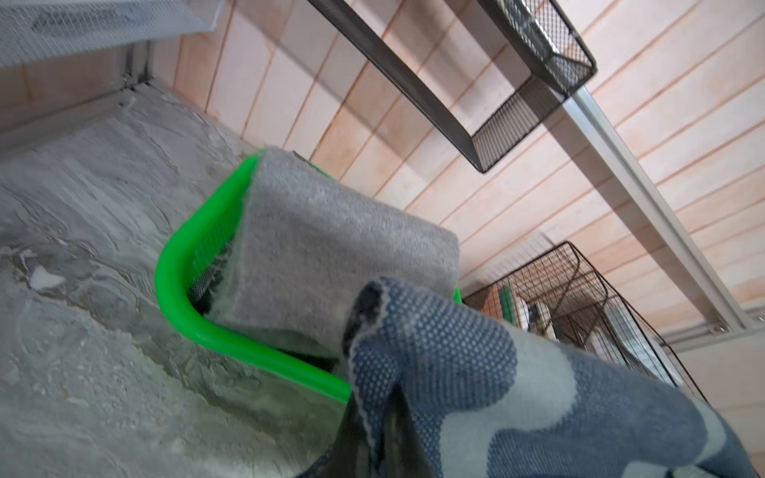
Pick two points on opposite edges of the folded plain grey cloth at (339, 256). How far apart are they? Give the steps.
Physical size ≈ 19.6 cm
Opposite edges: (291, 353), (370, 197)
Apparent size = √((370 - 291)² + (353 - 197)²) = 175 px
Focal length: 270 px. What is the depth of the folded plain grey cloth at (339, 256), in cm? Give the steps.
Depth = focal length · physical size / apparent size = 270 · 19.6 / 175 = 30.2 cm
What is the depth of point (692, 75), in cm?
35.2
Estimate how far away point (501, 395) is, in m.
0.090
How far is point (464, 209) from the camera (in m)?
0.528
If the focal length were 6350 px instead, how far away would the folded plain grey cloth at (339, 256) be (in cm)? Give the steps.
Depth = focal length · physical size / apparent size = 6350 · 19.6 / 175 = 711.2 cm
